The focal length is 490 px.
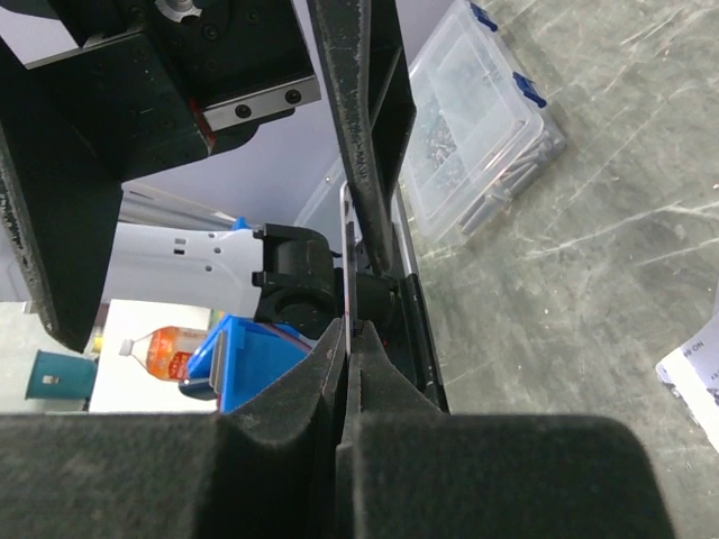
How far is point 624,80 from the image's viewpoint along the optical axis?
32.4 centimetres

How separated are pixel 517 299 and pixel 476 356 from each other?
0.190ft

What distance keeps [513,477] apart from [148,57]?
0.569 feet

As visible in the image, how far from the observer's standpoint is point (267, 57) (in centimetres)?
18.0

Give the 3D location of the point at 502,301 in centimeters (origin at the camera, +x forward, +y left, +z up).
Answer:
(37.7, -11.2, -2.5)

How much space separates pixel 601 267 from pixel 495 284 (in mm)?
92

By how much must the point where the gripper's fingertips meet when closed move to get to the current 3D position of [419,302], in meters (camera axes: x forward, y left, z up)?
(0.320, -0.060, -0.014)

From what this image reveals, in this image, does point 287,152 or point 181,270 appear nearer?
point 181,270

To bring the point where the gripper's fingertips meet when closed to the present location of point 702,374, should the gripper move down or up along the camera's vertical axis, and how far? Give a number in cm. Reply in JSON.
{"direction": "down", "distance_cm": 3.5}

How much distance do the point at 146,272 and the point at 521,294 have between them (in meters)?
0.290

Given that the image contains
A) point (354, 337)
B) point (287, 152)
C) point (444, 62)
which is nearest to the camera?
point (354, 337)

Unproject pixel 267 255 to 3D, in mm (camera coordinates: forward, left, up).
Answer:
(424, 79, 12)

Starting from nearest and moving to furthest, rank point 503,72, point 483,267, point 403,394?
point 403,394 → point 503,72 → point 483,267

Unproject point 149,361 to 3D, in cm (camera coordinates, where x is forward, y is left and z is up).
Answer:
(83.3, 35.5, -15.5)

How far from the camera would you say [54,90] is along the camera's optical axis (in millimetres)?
162

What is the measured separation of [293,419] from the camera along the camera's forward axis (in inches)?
2.93

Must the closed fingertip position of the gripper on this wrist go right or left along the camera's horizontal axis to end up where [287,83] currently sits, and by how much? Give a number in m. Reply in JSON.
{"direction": "left", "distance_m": 0.025}

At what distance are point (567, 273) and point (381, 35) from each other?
236mm

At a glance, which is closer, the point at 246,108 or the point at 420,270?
the point at 246,108

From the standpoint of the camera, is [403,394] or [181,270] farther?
[181,270]

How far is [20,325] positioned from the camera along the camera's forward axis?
2.580m

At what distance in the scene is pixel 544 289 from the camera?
0.344 metres

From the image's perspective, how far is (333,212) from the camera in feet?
2.292

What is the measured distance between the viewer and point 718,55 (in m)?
0.272

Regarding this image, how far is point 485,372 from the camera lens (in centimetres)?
37.4

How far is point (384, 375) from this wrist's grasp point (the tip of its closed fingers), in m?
0.053

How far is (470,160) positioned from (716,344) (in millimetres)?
212
